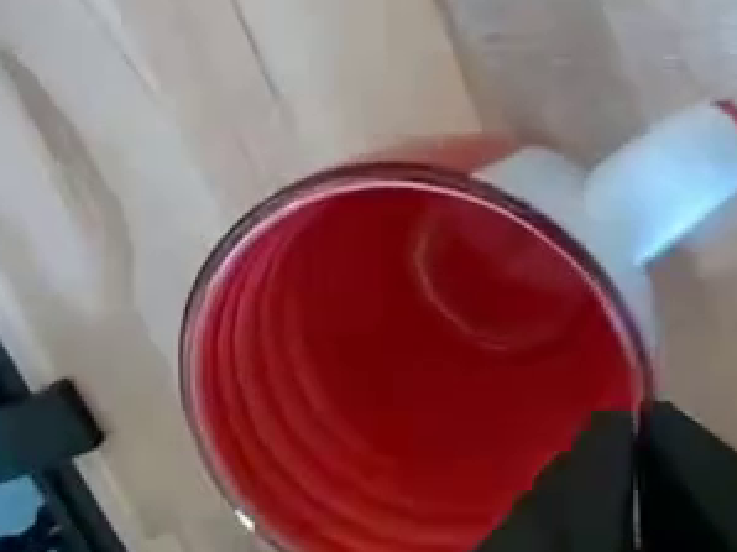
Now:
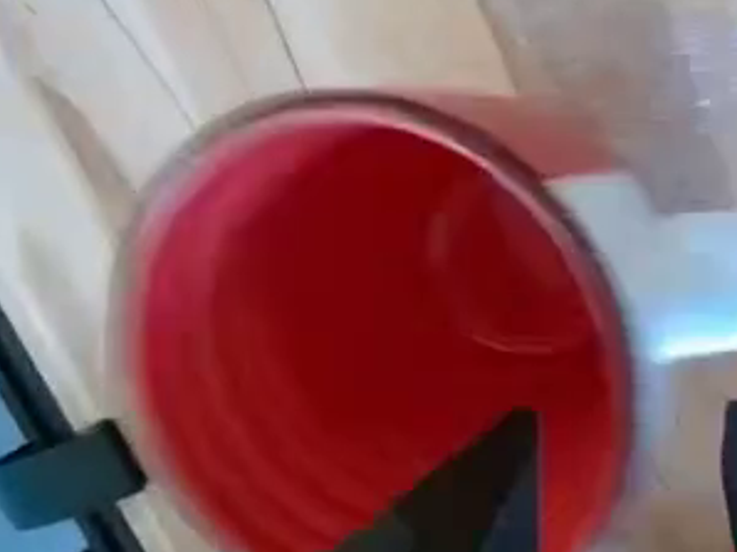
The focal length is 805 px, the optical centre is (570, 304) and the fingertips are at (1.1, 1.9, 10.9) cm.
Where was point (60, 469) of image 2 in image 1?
[16, 427]
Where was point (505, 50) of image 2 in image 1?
[450, 29]
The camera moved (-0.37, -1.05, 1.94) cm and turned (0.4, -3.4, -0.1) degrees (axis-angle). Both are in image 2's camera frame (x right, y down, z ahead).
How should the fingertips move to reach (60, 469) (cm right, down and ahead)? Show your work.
Same point in image 1: (16, 427)
Lens distortion: small
Corrected for the turn = (16, 427) rotated by (-0.4, 3.4, 0.1) degrees = (83, 427)
Disparity in y = 427 - 469 = -42 px
Pixels from centre = 427 - 304 = 123 px
Depth = (focal length * move down - pixels from centre * move ahead) / disparity = (805 * (-1.05) - 123 * 1.94) / (-42) = (-845.25 - 238.62) / (-42) = -1083.87 / (-42) = 25.8 cm
Right of the camera: about -16.6 cm
Down from the camera: about 5.3 cm
From the fingertips = (right, down, depth) - fingertips = (-16.6, 5.3, 25.8) - (1.1, 1.9, 10.9) = (-17.7, 3.4, 14.9) cm
If I closed now, would that point be between the fingertips? no
